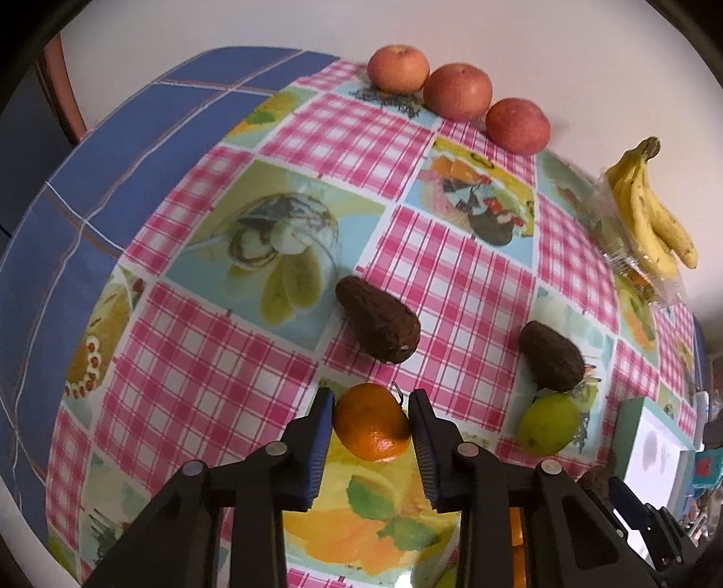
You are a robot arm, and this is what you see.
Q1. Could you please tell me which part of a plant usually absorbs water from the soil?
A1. The roots

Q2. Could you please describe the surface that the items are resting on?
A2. They are resting on a table covered with a patchwork-style cloth of checks and food pictures.

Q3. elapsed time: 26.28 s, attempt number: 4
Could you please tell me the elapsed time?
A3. The elapsed time is 26.28 s.

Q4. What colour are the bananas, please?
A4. The bananas are yellow.

Q5. Which one is deeper in the image, the surface at (228, 515) or the surface at (519, 157)?
A5. The surface at (519, 157), it's more distant.

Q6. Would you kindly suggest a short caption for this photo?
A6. Robot gripper reaching for fruit

Q7. Tell me how far it is between the green fruit at (547, 422) and the surface at (382, 458).
A7. About 0.102 meters.

Q8. Depth of the green fruit at (547, 422) from the viewer?
A8. Depth: 0.126 meters.

Q9. Nearer to camera: the surface at (348, 527), or the surface at (142, 210)?
A9. The surface at (348, 527) is closer to the camera.

